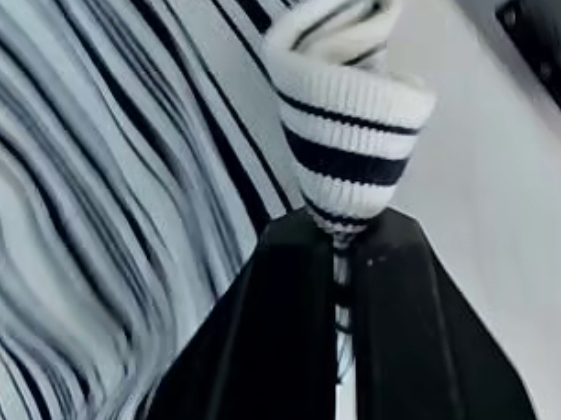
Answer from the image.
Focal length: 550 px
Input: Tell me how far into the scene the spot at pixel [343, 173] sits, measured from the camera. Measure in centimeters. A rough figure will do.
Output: around 7 cm
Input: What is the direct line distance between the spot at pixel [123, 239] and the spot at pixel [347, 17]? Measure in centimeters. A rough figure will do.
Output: around 7 cm
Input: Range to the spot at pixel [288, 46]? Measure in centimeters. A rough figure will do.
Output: around 7 cm
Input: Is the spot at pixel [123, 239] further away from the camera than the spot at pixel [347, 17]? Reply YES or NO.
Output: YES
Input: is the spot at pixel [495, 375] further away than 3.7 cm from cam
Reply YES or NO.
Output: YES
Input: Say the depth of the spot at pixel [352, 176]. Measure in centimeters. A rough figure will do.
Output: around 7 cm
